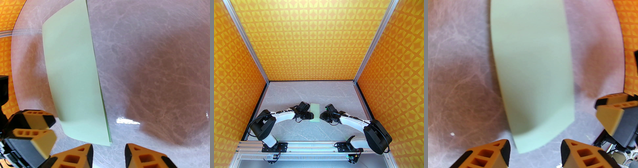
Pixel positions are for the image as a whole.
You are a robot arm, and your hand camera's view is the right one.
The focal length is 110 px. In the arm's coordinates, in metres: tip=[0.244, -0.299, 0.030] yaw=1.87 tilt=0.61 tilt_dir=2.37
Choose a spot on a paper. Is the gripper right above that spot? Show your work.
Paper: at (533, 65)
Where the gripper would land: (515, 128)
Gap right in the image ≈ 0.019 m
Gap up in the image ≈ 0.063 m
Image right, in the arm's axes = (cos(yaw), sin(yaw)) = (cos(1.87), sin(1.87)) = (-0.295, 0.956)
Image up, in the arm's axes = (-sin(yaw), cos(yaw)) = (-0.956, -0.295)
Move = gap right × image right + gap up × image up = 0.019 × (-0.295, 0.956) + 0.063 × (-0.956, -0.295) = (-0.066, 0.000) m
New position = tip + move = (0.244, -0.299) + (-0.066, 0.000) = (0.178, -0.299) m
Length of the move = √((-0.066)² + 0.000²) = 0.066 m
Lined up (within 0.02 m)? 0.066 ≥ 0.02, so no
